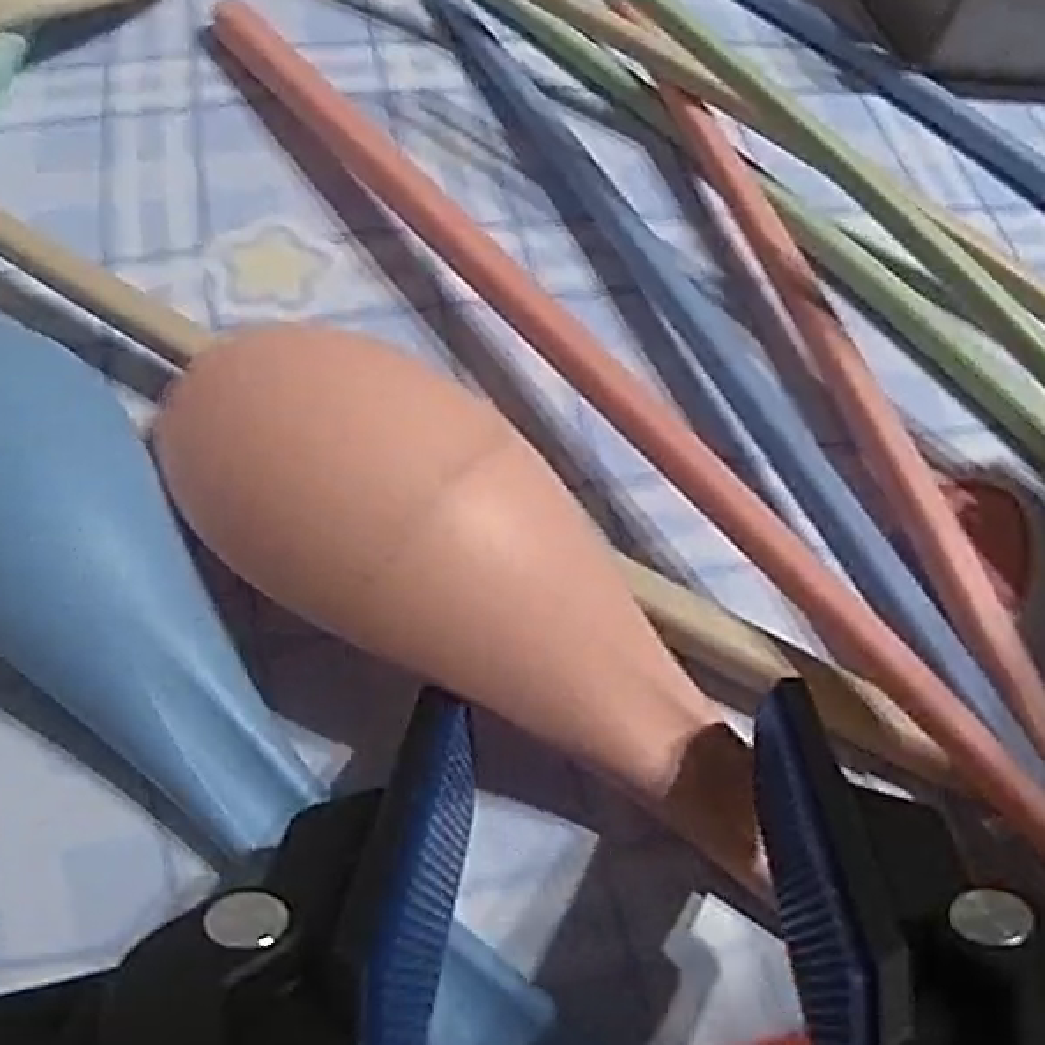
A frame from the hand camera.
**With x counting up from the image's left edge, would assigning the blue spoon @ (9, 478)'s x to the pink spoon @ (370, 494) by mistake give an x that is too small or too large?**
Too small.

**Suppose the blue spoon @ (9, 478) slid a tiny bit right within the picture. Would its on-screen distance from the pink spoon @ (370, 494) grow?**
No.

